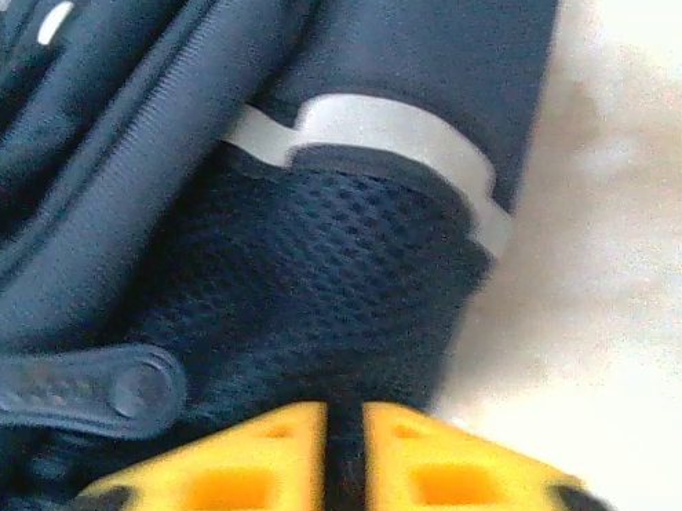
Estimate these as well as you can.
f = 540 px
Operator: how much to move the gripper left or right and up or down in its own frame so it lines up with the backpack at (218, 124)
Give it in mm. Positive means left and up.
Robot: 24, 46
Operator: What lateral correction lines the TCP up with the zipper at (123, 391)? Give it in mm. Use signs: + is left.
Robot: 32
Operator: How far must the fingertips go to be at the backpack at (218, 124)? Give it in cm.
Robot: 6.0
